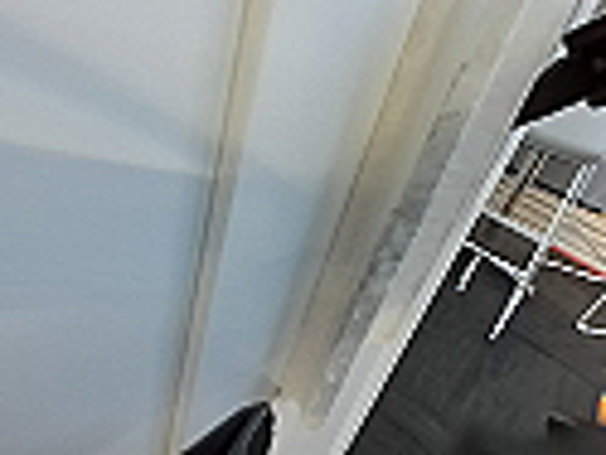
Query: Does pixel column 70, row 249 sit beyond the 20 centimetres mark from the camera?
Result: No
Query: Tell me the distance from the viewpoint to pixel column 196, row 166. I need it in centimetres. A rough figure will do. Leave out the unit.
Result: 10
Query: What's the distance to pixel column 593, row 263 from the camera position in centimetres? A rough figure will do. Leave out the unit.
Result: 252
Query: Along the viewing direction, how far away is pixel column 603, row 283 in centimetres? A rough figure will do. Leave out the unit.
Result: 236
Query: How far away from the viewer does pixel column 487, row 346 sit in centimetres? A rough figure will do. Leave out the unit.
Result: 167
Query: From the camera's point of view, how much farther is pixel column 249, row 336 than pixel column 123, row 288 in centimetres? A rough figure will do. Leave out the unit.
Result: 7
